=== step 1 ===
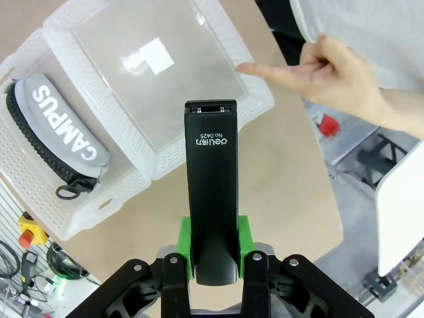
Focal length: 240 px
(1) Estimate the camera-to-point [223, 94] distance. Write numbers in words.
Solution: Thirty-eight centimetres.
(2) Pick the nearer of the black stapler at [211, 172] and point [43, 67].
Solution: The black stapler at [211, 172].
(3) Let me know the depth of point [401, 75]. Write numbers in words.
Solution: Thirty centimetres.
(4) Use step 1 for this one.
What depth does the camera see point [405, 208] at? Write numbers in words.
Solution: Sixty-one centimetres.
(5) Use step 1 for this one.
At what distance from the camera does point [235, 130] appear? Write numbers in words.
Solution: Twelve centimetres.
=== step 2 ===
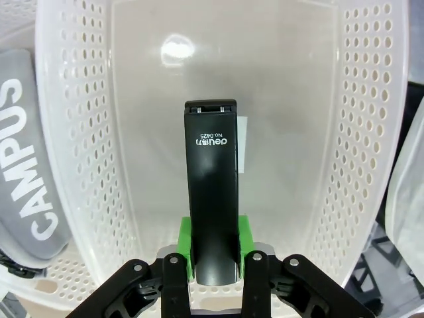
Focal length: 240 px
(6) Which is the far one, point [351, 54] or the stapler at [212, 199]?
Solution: Point [351, 54].
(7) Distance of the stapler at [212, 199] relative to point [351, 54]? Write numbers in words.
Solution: Fifteen centimetres.
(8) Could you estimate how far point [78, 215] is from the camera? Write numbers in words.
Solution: Fourteen centimetres.
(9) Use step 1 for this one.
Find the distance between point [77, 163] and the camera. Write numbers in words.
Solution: Thirty centimetres.
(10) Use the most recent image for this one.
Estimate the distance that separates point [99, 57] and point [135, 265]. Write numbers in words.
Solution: Fourteen centimetres.
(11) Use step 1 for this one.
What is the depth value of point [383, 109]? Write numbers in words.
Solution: Twenty-one centimetres.
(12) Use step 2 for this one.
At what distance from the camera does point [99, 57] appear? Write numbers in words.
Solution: Fifteen centimetres.
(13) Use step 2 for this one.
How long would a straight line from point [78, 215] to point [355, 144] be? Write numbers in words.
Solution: Twenty-one centimetres.
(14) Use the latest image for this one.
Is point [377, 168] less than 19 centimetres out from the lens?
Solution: Yes.
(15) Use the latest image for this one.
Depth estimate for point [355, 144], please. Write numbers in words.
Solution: Sixteen centimetres.
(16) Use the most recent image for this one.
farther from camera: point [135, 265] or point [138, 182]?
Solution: Point [138, 182].
